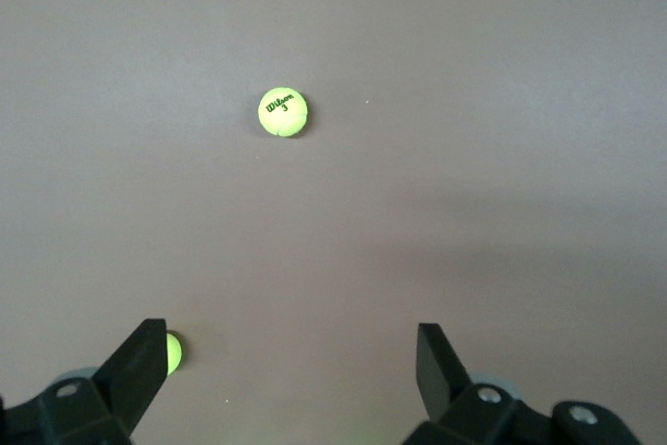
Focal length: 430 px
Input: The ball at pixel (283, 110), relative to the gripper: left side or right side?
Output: Left.
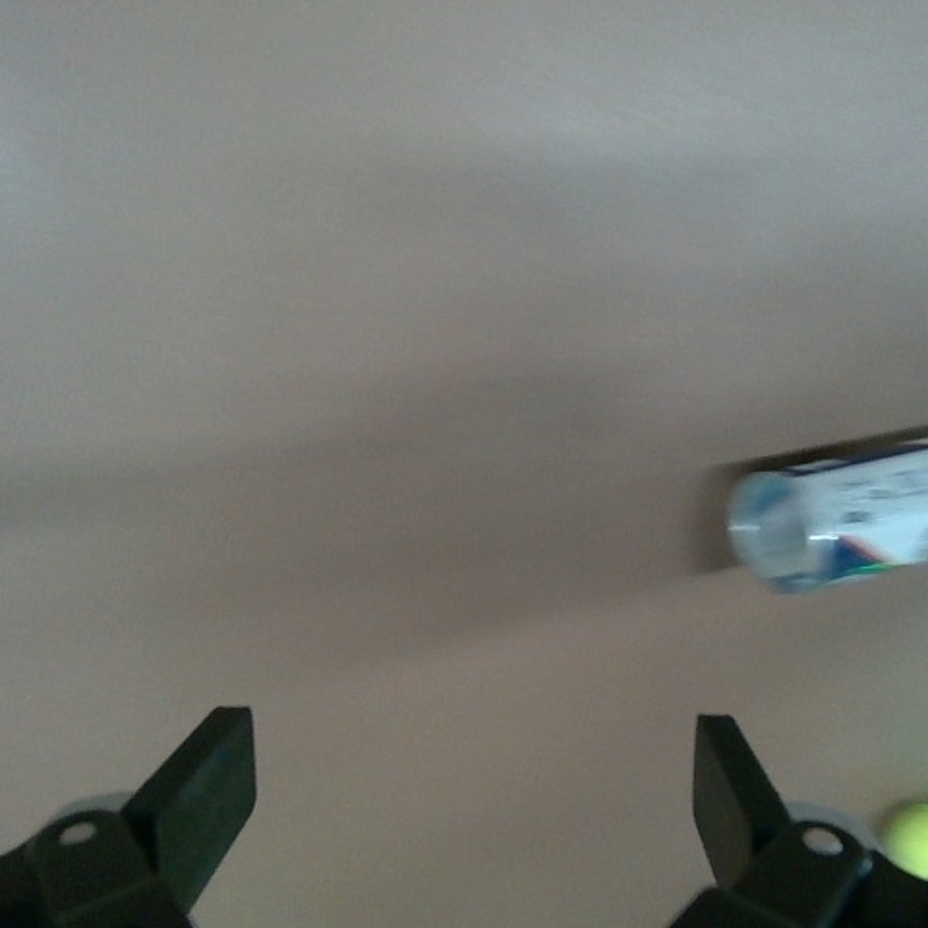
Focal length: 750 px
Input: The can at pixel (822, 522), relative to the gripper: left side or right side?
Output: Right.
